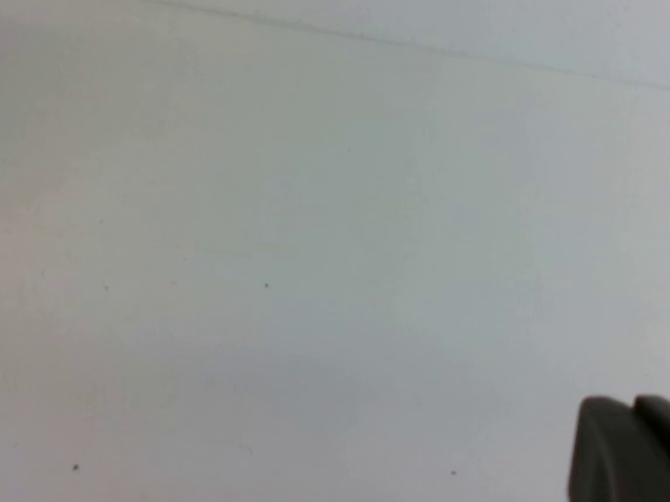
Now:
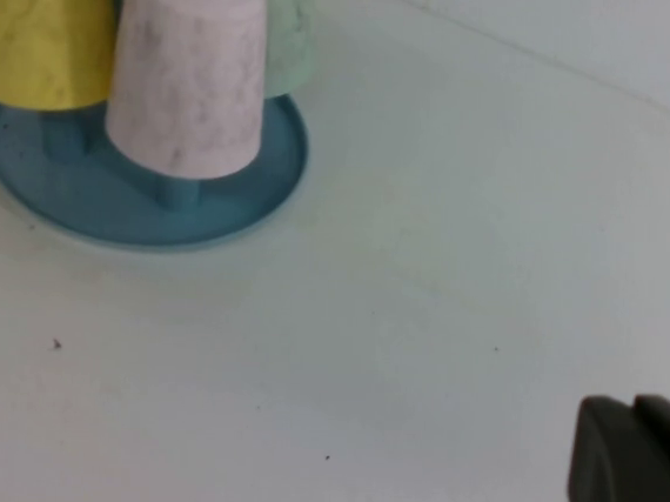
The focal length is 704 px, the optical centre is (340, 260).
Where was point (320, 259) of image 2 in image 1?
[7, 249]
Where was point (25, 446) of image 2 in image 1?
out of view
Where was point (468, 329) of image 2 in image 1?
[216, 274]
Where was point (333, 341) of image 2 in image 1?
[43, 333]
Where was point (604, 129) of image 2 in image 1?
[312, 65]
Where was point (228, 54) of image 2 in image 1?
out of view
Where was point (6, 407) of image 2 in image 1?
out of view
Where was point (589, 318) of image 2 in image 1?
[346, 229]
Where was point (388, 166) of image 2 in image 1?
[79, 139]
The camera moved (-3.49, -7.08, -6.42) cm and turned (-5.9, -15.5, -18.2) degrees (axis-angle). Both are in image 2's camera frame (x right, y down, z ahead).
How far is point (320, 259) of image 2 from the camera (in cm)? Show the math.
In image 1: (7, 249)
Lens distortion: small
Corrected for the turn = (7, 249) rotated by (5.9, 15.5, 18.2) degrees = (242, 113)
Disparity in y = 113 − 259 = -146 px
Pixels from centre = 113 − 260 = -147 px
Depth = (focal length × move down − pixels from centre × move ahead) / disparity = (704 × (-7.08) − (-147) × (-6.42)) / (-146) = (-4984.32 − 943.74) / (-146) = -5928.06 / (-146) = 40.6 cm
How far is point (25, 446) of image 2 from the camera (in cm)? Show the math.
In image 1: out of view, so can't triangulate
Estimated depth ≈ 31.2 cm
